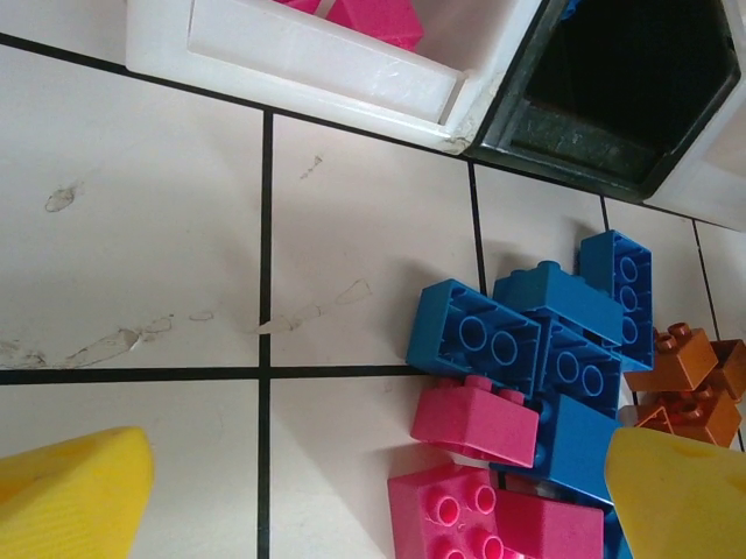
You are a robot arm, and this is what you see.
### If someone pokes the left side of the magenta brick at (387, 20) from the camera's perspective, does it slide farther or closer with respect to the blue brick at (540, 291)?
Closer.

### One person says the magenta brick at (387, 20) is left of the blue brick at (540, 291) in the camera view; another says right. Which word did the correct person use: left or right?
Left.

